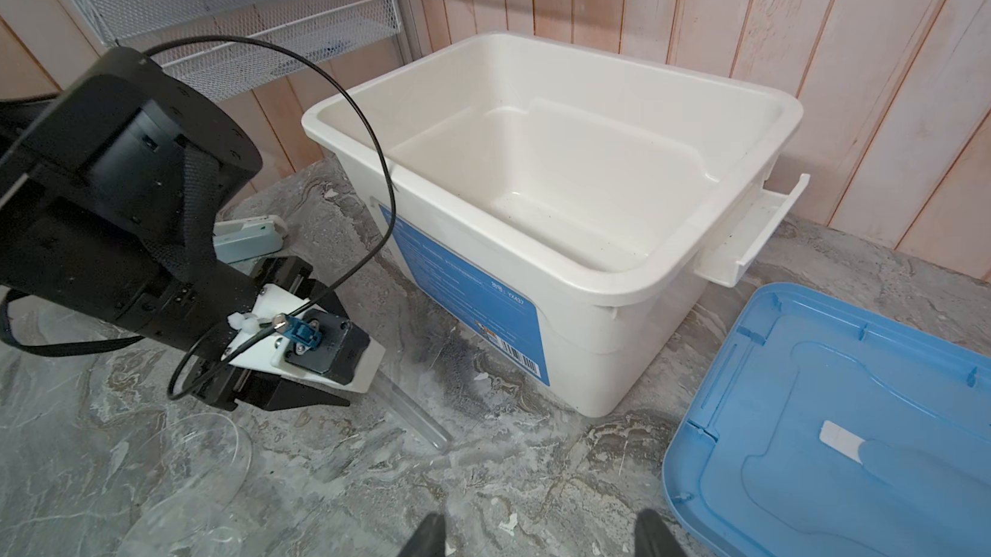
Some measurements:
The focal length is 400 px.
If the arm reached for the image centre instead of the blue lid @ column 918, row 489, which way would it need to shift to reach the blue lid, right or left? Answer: right
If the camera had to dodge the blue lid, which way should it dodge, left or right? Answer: left
